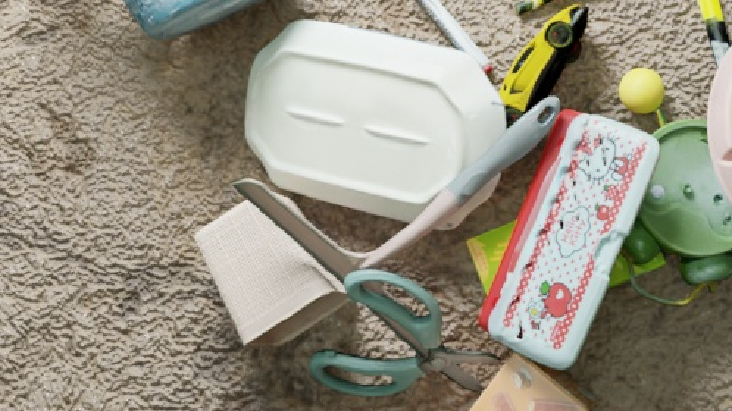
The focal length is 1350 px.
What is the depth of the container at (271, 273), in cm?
118.2
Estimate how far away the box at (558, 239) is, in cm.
110.9
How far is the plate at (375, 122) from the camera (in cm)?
117.8
